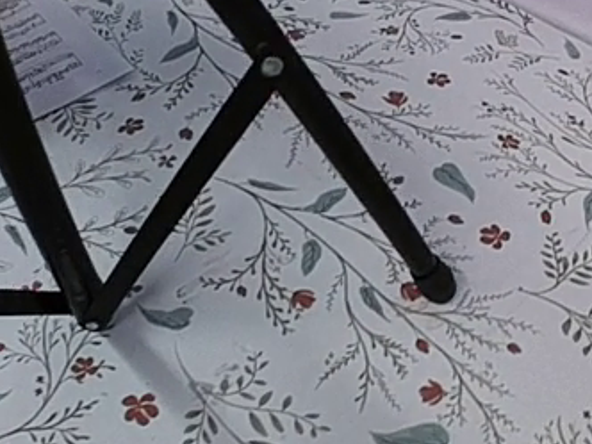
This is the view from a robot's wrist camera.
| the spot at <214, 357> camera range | 27.5 centimetres. |
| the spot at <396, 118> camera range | 38.4 centimetres. |
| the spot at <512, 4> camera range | 48.5 centimetres. |
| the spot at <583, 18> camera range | 46.8 centimetres. |
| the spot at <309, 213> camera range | 33.2 centimetres. |
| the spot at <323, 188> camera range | 34.5 centimetres. |
